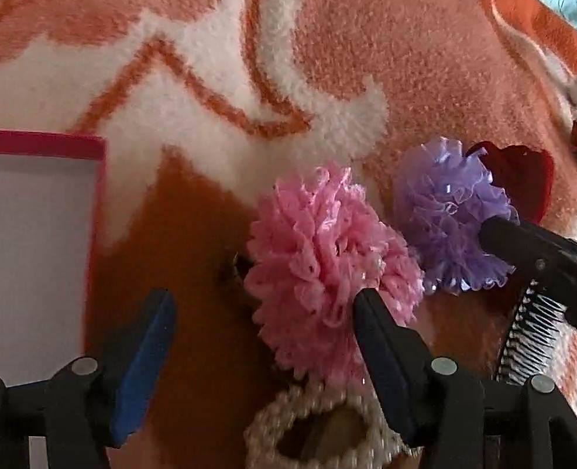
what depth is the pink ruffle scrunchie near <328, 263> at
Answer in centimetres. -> Roughly 11.8 cm.
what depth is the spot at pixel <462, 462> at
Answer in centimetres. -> Roughly 5.1 cm.
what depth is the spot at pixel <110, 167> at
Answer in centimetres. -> Roughly 15.0 cm.
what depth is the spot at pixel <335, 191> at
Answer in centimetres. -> Roughly 13.3 cm.
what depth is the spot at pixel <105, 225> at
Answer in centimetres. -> Roughly 14.0 cm.
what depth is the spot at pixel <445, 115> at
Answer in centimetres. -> Roughly 23.4 cm.
